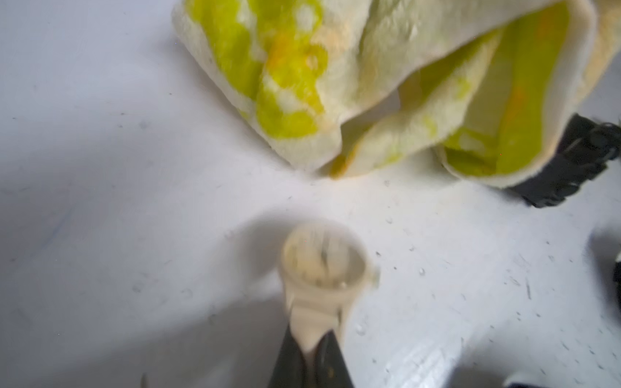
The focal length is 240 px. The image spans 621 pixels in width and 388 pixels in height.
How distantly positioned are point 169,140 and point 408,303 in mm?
143

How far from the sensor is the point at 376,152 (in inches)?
4.59

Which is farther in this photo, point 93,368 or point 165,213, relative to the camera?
point 165,213

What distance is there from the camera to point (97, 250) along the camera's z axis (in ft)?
0.330

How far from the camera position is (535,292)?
14.3 cm

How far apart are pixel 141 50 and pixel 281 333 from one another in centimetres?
16.9

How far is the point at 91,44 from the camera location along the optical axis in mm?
138

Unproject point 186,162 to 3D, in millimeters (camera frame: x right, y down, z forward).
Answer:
(-63, -15, 123)

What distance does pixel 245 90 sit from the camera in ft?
0.362

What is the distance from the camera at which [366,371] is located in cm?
10.8

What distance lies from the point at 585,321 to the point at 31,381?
25.7 cm

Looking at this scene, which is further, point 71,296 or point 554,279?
point 554,279

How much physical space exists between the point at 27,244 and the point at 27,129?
5.4 centimetres

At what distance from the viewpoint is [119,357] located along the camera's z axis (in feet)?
0.297

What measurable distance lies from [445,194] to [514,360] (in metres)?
0.083

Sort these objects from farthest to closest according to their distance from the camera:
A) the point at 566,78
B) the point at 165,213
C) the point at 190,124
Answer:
the point at 190,124 > the point at 165,213 > the point at 566,78

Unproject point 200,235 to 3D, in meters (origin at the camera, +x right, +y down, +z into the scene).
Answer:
(-0.050, 0.018, 0.112)

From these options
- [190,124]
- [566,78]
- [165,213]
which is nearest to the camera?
[566,78]

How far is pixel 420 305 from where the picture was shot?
0.407 feet

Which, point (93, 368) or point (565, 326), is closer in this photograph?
point (93, 368)

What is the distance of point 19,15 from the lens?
0.135 meters

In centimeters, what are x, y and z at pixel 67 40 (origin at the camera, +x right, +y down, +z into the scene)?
(-14.0, -8.3, 13.6)

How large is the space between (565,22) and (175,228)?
161 mm
